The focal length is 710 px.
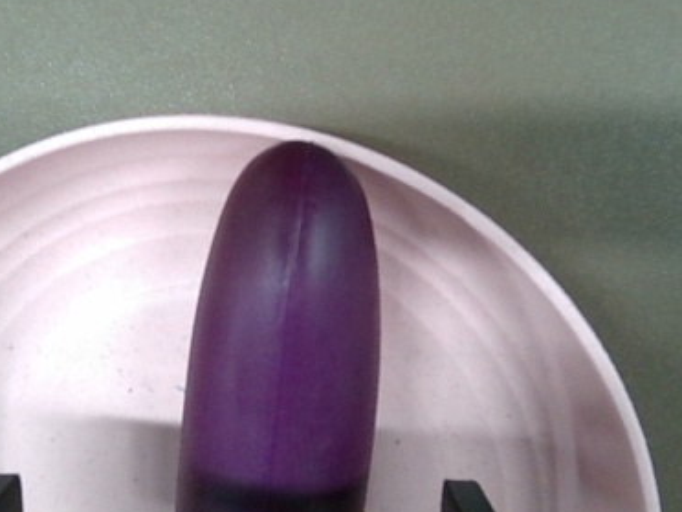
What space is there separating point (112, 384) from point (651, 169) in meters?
0.14

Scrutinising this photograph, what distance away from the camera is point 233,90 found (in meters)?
0.17

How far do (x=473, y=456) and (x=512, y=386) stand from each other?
20mm

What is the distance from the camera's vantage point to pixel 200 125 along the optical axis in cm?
14.0

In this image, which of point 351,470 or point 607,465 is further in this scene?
point 607,465

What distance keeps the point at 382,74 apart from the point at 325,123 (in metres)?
0.02

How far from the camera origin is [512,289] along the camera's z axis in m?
0.15

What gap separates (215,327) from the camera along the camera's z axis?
0.433 ft

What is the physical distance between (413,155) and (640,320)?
0.212ft

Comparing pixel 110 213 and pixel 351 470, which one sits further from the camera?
pixel 110 213

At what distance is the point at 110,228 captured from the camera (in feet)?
0.53

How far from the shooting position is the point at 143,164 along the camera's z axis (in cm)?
15.3

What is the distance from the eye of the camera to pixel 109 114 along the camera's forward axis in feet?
0.55

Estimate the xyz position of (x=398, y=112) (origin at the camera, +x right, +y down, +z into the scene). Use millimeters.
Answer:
(13, -33, 165)

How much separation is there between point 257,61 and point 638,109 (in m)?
0.09

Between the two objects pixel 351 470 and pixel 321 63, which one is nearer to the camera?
pixel 351 470

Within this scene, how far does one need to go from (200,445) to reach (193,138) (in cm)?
6.2

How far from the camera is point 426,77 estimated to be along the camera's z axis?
164mm

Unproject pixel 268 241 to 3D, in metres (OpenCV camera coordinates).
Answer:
(-0.013, -0.003, 0.127)

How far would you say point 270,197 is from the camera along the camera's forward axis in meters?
0.13

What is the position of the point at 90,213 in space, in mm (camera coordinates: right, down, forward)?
(-58, -10, 161)
